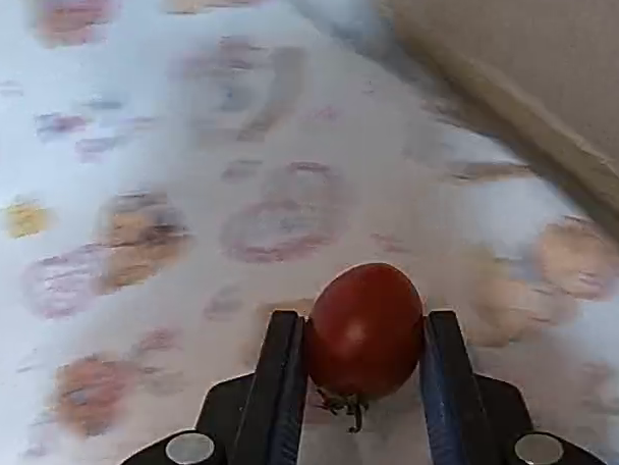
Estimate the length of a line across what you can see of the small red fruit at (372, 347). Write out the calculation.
Real size ~ 2.5 cm
Edge pixels: (319, 294), (406, 381)
Size in the image = sqrt((406 - 319)**2 + (381 - 294)**2) = 123 px
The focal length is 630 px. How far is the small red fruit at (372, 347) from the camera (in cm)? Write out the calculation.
Distance = focal length * real size / size in the image = 630 * 2.5 / 123 = 12.8 cm
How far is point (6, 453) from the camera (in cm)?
13.3
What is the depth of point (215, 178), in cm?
18.9
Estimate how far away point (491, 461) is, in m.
0.079
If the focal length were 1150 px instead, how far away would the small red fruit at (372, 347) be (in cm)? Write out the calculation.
Distance = focal length * real size / size in the image = 1150 * 2.5 / 123 = 23.4 cm
